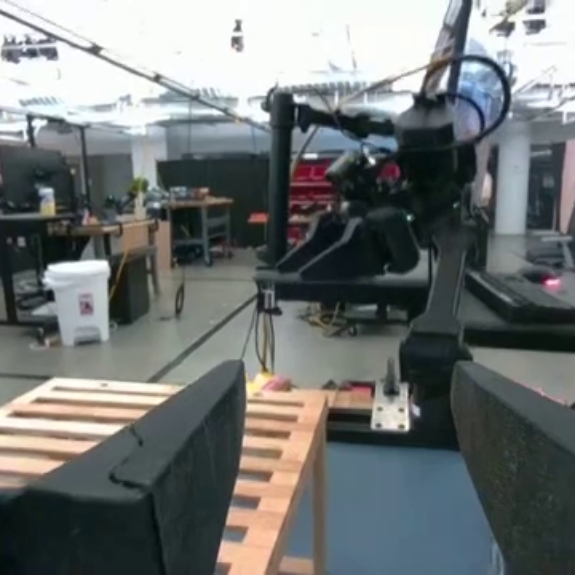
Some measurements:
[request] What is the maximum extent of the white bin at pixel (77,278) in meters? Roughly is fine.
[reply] Roughly 0.6 meters
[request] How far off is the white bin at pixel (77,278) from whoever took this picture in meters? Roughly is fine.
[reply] Roughly 3.7 meters
